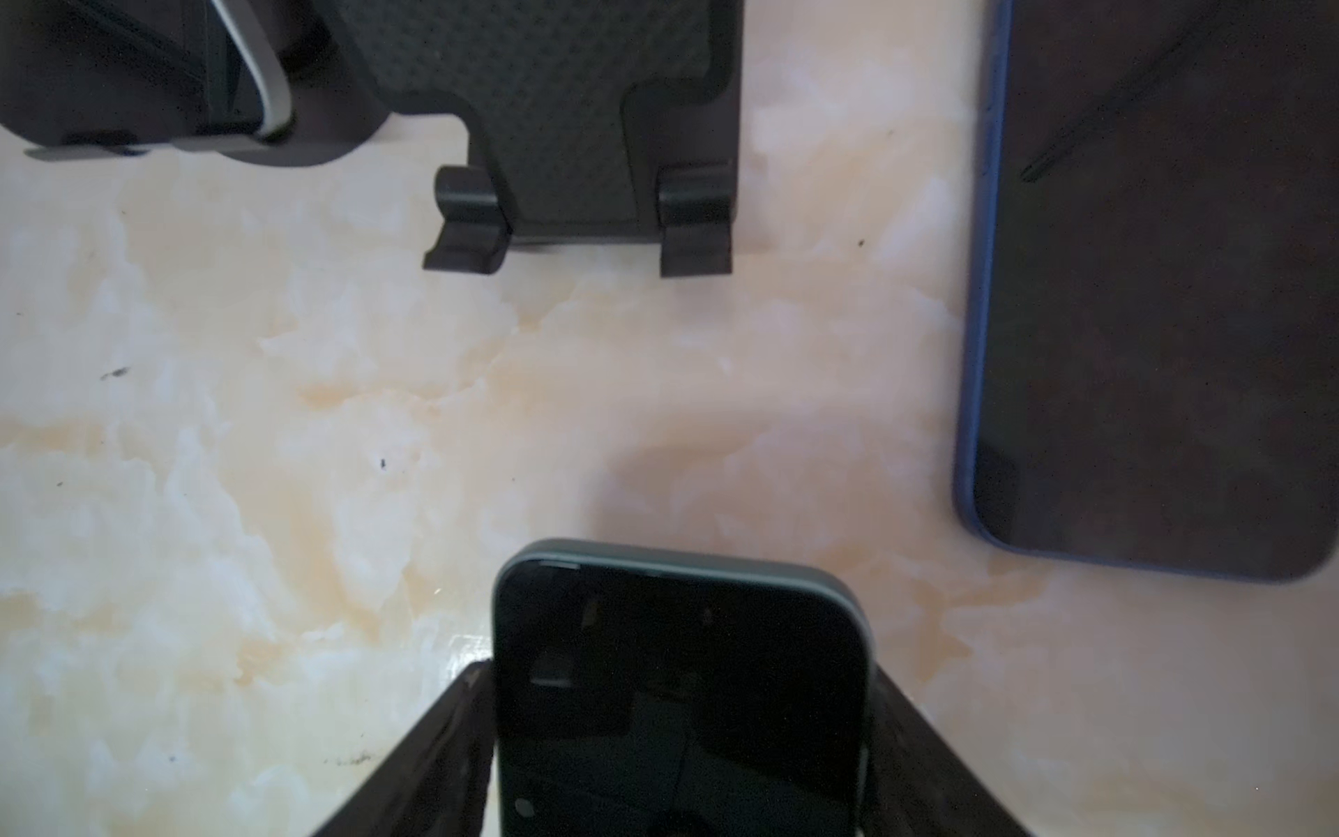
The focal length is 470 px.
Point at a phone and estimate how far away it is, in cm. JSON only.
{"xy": [639, 707], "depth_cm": 8.3}
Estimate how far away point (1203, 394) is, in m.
0.097
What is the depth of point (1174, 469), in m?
0.098
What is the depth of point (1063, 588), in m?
0.107
